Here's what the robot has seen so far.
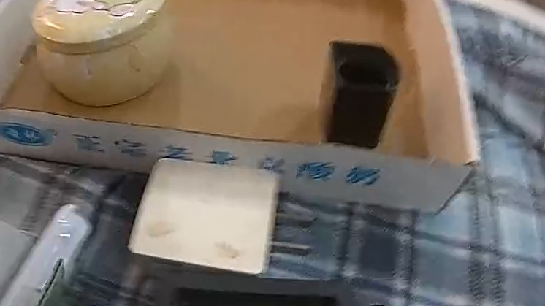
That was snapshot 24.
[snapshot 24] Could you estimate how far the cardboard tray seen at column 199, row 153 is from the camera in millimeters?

173 mm

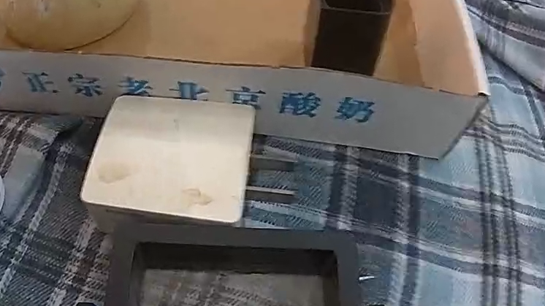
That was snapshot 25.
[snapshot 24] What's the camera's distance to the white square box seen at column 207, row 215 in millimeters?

163 mm

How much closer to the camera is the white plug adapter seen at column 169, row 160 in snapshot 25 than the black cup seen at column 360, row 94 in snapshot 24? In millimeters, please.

43 mm

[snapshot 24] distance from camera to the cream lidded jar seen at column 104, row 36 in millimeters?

184 mm

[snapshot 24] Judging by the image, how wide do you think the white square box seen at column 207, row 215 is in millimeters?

50 mm

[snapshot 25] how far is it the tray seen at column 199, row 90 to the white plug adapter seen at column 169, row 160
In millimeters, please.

27 mm

